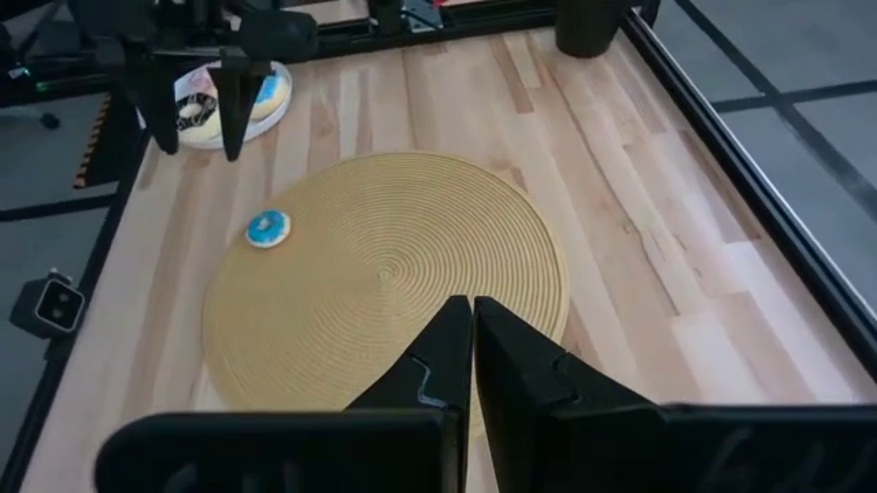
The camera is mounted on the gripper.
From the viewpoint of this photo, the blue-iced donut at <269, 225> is 19.5 in away.
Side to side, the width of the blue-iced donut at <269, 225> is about 1.8 in.
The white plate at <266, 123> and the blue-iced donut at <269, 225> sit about 7.4 in from each other.
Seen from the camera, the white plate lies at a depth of 24.0 in.
